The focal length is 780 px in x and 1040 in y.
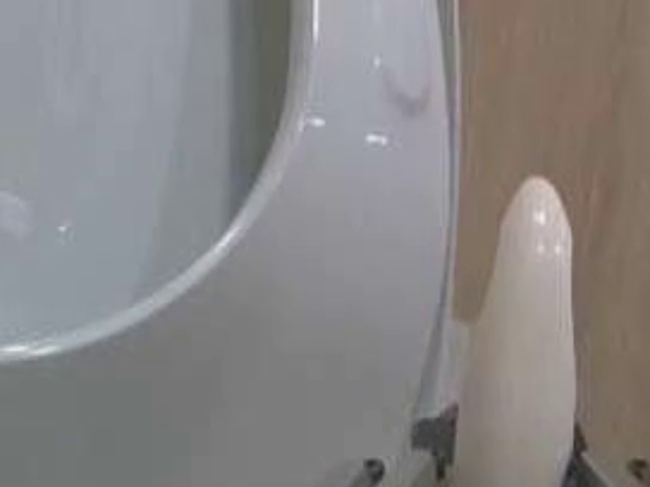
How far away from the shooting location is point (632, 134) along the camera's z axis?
581 mm

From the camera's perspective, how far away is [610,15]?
627mm

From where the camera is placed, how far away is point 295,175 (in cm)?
28.2

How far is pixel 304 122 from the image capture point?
28.7 centimetres

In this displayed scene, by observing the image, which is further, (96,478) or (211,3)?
(211,3)

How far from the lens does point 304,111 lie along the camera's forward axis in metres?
0.29

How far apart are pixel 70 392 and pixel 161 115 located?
4.47 inches

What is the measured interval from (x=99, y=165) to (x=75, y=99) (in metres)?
0.02

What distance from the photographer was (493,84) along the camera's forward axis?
0.72 metres

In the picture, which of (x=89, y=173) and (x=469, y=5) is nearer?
(x=89, y=173)

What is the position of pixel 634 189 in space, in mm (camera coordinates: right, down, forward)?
(238, -31, 567)

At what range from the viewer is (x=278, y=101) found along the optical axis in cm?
33.0

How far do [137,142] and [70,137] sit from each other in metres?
0.02

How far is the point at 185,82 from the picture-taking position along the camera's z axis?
33.9 cm

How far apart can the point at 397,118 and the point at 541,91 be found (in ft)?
1.28

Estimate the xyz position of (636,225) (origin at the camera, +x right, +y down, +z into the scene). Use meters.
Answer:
(0.237, -0.010, 0.559)

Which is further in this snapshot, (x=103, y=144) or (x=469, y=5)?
(x=469, y=5)
